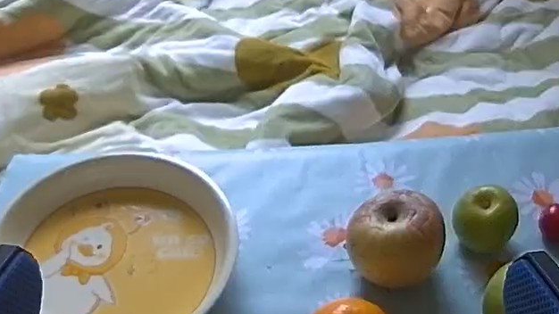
If one sentence says the duck-print bowl seen at (132, 239) is not left of centre and another says the duck-print bowl seen at (132, 239) is not right of centre, which sentence is correct, the second or the first?
The second.
Sweeping sideways from the photo's centre, which direction gets you to the duck-print bowl seen at (132, 239) before you hit the edge, left or right?
Left.
